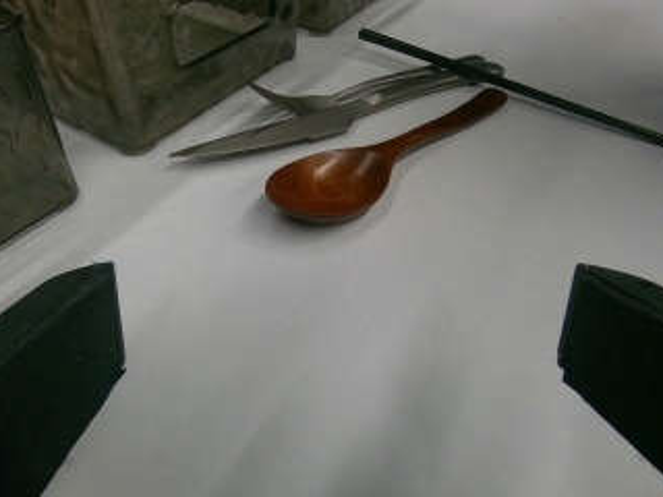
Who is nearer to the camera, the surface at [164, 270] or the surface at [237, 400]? the surface at [237, 400]
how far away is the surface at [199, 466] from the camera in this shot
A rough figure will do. 5in
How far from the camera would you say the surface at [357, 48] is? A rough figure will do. 13in
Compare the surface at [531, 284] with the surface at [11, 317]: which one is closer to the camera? the surface at [11, 317]
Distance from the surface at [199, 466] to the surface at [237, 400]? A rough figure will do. 1in
